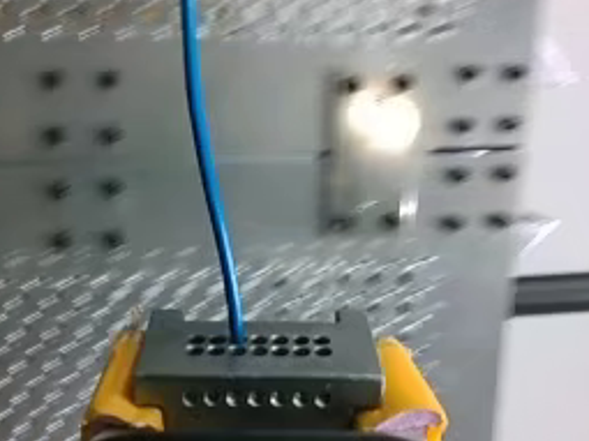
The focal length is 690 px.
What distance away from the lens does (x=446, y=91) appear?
1.411ft

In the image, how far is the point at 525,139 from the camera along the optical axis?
44.5 centimetres

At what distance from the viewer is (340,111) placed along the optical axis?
41.7 centimetres

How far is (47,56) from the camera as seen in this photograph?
38.2 centimetres

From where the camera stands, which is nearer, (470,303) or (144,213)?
(144,213)

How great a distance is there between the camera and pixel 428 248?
1.469 ft

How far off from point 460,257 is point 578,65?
0.473 feet

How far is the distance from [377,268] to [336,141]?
86 millimetres

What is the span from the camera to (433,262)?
45.0 centimetres

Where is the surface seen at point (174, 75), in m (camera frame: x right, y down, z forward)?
(-0.068, -0.083, 0.397)

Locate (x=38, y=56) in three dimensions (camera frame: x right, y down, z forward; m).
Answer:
(-0.141, -0.090, 0.381)

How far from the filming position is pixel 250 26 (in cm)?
40.0

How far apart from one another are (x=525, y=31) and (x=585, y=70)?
0.063 meters

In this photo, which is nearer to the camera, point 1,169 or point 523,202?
point 1,169

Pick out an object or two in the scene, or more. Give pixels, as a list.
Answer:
- grey connector [255,365]
- blue cable [206,169]

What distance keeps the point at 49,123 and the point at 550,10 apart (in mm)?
312

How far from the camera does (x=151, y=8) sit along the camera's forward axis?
388mm

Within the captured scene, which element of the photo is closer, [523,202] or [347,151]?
[347,151]
